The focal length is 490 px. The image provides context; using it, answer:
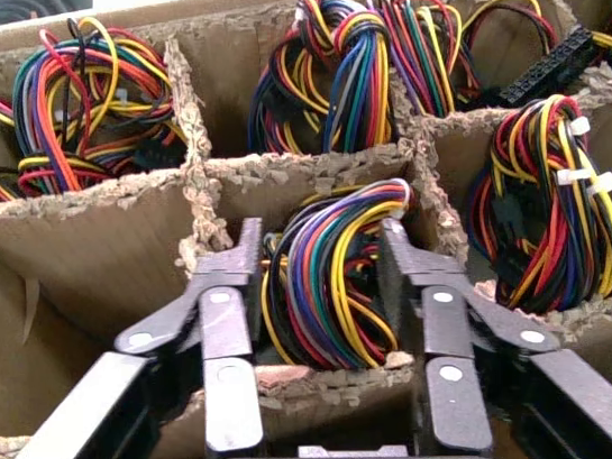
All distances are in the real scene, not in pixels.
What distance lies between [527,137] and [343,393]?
10.6 centimetres

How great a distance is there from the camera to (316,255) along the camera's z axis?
0.151 m

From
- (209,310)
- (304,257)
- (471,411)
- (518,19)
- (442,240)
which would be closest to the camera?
(471,411)

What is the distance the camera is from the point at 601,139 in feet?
0.710

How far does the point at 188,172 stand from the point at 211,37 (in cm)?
7.6

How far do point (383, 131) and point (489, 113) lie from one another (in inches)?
1.88

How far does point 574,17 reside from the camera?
228mm

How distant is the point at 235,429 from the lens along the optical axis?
0.232 feet

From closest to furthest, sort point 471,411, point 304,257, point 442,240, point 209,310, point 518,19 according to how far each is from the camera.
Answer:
point 471,411 < point 209,310 < point 304,257 < point 442,240 < point 518,19

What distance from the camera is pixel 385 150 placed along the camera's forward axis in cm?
19.7

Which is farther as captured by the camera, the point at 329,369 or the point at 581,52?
the point at 581,52

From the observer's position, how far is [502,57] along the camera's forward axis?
26.2 cm

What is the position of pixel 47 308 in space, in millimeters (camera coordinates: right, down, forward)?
(-124, 38, 229)

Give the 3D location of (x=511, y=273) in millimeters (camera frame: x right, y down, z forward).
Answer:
(80, 17, 193)

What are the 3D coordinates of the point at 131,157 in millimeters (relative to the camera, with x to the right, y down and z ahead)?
(-86, -36, 240)

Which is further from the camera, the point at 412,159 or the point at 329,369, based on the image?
the point at 412,159

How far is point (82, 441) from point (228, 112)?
0.206 metres

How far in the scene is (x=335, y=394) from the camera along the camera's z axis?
15.4 centimetres

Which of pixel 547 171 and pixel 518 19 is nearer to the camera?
pixel 547 171

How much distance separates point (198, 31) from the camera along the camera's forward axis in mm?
219

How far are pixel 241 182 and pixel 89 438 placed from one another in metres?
0.134

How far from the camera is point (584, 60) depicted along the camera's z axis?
0.723ft

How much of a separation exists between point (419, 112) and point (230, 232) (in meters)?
0.097
